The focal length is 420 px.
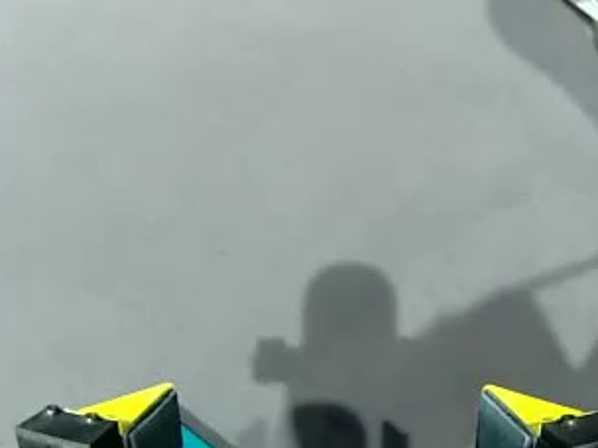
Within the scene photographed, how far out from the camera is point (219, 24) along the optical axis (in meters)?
0.39

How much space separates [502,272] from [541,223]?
61 millimetres

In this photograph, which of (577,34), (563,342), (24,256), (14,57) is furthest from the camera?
(14,57)

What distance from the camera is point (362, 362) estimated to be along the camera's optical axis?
297mm

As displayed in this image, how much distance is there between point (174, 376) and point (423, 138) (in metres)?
0.28

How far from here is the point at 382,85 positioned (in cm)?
35.9

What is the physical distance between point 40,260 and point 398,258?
0.32 m

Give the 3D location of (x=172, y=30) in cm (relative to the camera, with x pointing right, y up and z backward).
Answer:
(-13.8, 20.4, -39.4)

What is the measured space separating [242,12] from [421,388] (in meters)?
0.39

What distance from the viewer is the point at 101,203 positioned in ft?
1.13

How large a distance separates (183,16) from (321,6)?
147 millimetres

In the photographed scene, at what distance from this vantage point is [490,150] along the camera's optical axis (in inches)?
13.24

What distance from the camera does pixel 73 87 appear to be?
0.39 m

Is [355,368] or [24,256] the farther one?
[24,256]

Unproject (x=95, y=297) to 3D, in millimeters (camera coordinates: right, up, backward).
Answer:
(-176, -60, -323)

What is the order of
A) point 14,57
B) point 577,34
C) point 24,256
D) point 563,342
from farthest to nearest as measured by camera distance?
point 14,57 > point 577,34 > point 24,256 > point 563,342

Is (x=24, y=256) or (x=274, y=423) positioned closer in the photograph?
(x=274, y=423)

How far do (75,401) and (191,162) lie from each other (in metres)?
0.23

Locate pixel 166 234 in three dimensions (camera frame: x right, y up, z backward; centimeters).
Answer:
(-11.0, -0.8, -33.3)

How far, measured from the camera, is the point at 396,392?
28.9cm

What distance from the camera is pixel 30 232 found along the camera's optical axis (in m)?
0.34

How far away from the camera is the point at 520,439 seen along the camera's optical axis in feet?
0.24
